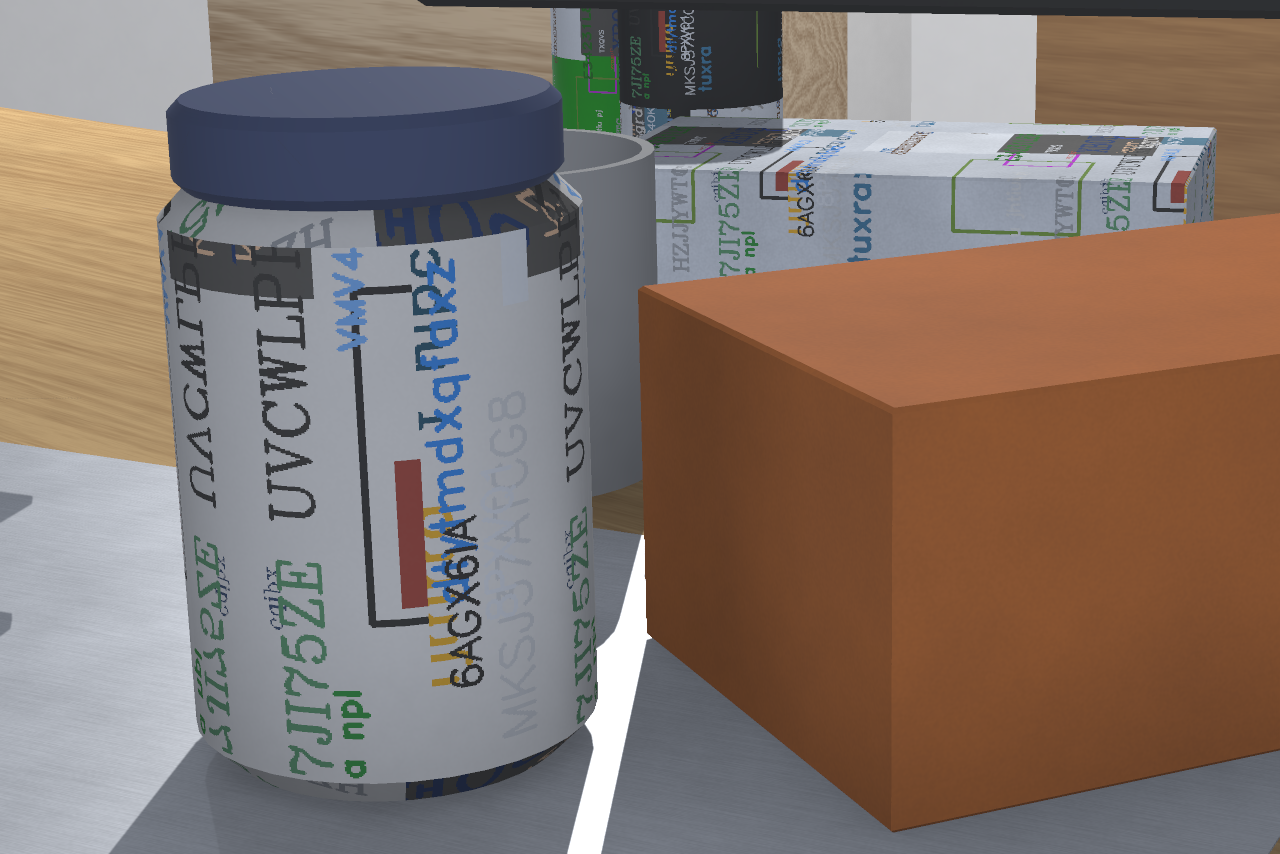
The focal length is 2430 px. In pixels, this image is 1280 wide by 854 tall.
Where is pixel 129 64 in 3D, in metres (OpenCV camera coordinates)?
(-0.939, -0.666, 4.461)

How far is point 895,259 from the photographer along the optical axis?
0.489m

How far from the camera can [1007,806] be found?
0.407m

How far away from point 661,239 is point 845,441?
0.936 feet

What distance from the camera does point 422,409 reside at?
1.291ft

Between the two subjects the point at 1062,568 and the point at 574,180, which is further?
the point at 574,180

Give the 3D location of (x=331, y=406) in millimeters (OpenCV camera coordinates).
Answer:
(-50, -3, 392)

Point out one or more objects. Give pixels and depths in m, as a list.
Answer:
- jar (381, 426): 0.393 m

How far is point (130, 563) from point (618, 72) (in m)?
0.338

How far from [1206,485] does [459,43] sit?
1.789 meters

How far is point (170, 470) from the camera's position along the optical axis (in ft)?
2.014

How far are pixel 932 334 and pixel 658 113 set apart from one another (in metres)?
0.355

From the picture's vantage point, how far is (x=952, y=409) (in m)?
0.384

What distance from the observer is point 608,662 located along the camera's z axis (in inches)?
18.81

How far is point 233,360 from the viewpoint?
0.396m

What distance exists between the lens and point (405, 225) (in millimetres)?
388

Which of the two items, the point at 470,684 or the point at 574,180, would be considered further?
the point at 574,180

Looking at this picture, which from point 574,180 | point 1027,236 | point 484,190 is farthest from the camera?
point 1027,236
